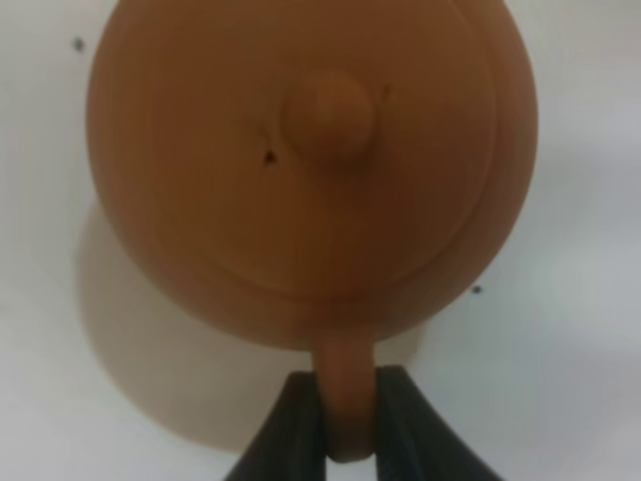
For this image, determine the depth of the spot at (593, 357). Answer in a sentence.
The spot at (593, 357) has a depth from the camera of 22.7 centimetres.
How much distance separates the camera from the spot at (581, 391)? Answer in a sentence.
Looking through the camera, the spot at (581, 391) is about 22.9 centimetres away.
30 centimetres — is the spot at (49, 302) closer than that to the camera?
Yes.
